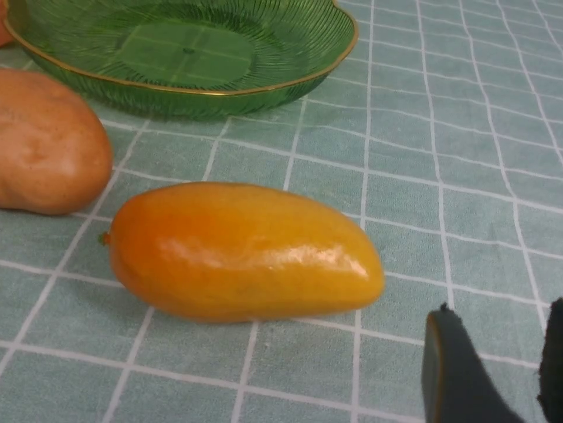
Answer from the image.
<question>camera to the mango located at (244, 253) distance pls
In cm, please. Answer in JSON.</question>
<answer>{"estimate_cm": 20.8}</answer>
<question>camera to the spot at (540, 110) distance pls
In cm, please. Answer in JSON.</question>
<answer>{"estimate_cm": 42.3}</answer>
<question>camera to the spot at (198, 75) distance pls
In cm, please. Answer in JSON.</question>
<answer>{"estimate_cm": 39.5}</answer>
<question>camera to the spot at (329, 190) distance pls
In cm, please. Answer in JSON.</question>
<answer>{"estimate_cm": 31.9}</answer>
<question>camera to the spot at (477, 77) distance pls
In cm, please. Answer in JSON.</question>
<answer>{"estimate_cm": 45.1}</answer>
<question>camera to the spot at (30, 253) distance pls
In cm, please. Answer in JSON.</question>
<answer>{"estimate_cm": 25.8}</answer>
